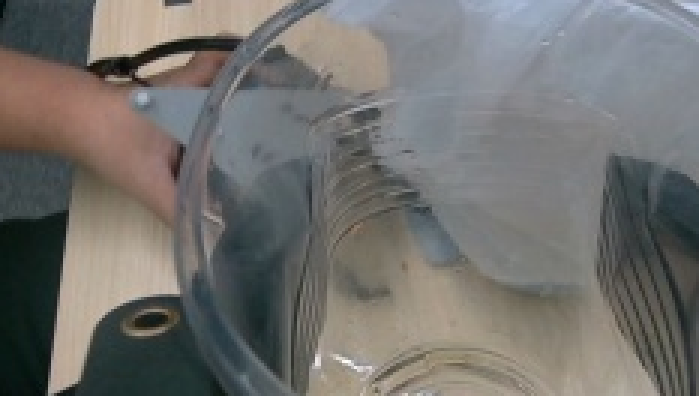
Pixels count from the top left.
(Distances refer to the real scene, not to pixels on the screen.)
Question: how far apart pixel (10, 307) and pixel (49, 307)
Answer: About 1.1 inches, straight-line.

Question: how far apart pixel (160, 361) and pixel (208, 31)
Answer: About 17.8 inches, straight-line.

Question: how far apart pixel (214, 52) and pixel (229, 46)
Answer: About 0.5 inches, straight-line.

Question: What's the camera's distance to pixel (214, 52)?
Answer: Its depth is about 12.1 inches.

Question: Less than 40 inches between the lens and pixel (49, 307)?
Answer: yes

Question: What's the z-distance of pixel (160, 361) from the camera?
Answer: I'd say 2.7 inches.

